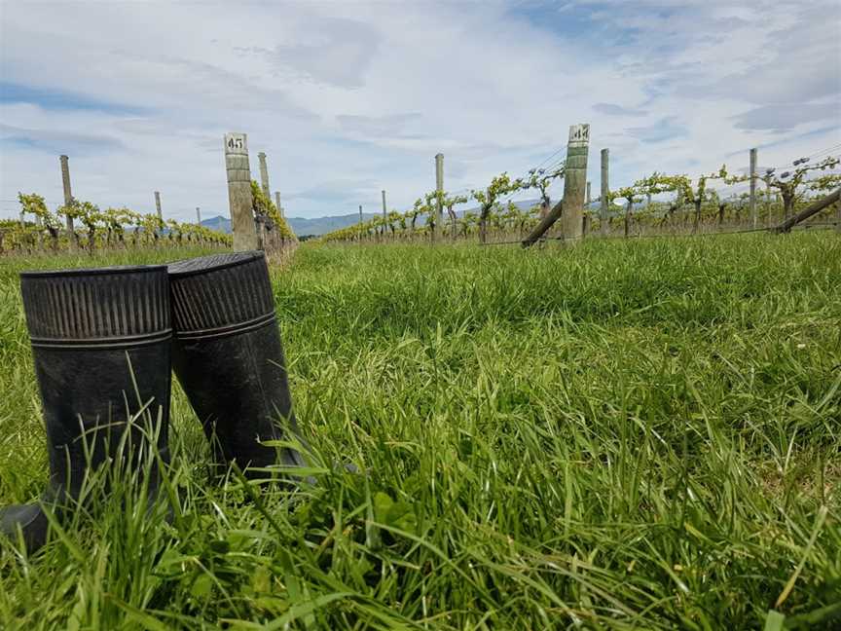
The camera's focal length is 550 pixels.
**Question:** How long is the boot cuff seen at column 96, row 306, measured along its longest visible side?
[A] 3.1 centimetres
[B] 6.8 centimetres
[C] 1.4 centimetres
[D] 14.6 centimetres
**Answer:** [D]

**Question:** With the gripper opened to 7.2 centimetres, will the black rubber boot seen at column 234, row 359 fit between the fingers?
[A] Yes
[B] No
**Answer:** [B]

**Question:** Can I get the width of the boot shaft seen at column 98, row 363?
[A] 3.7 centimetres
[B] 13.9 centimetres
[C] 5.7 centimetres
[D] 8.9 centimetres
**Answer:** [B]

